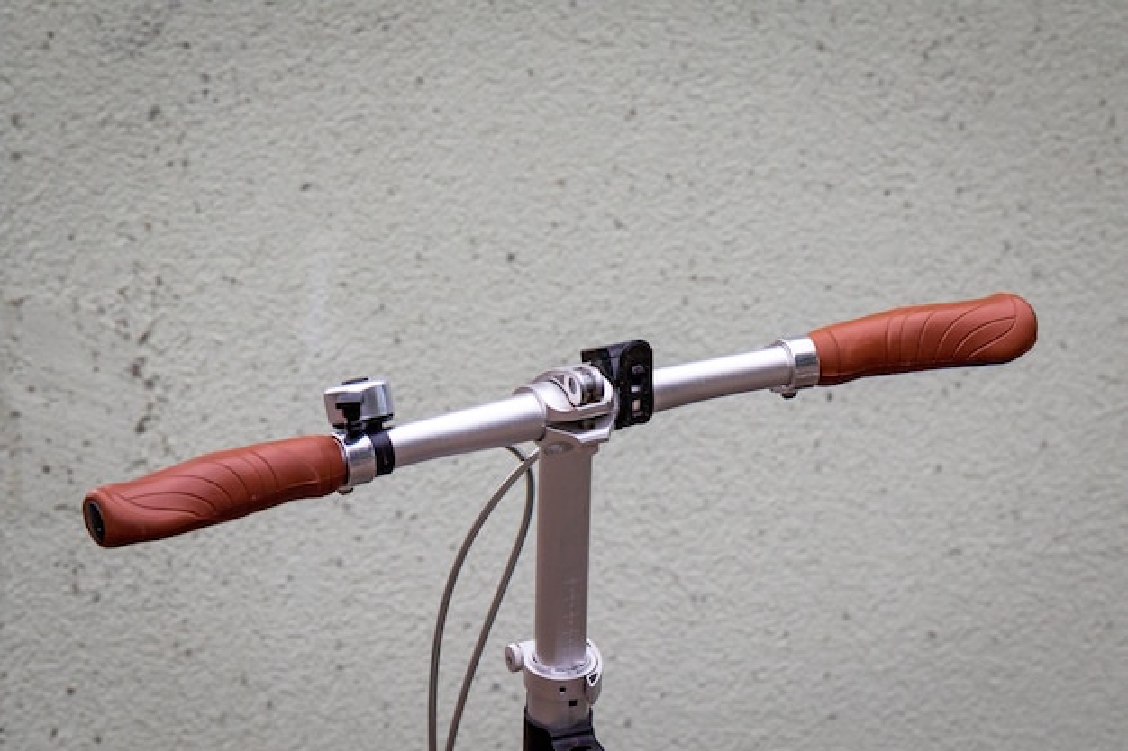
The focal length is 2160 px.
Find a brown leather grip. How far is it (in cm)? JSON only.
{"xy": [213, 490], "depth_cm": 106.8}
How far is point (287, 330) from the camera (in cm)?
155.2
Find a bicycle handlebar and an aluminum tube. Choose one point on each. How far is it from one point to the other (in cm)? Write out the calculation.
Bicycle handlebar: at (530, 416), depth ≈ 115.1 cm
Aluminum tube: at (563, 551), depth ≈ 120.4 cm
Difference in the image plane ≈ 7.8 cm
Depth difference = 120.4 - 115.1 = 5.3 cm
Distance = √(difference in the image plane² + depth difference²) = √(7.8² + 5.3²) = 9.4 cm
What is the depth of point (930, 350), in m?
1.249
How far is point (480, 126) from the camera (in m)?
1.552
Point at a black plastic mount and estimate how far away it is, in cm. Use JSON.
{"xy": [627, 379], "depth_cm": 117.7}
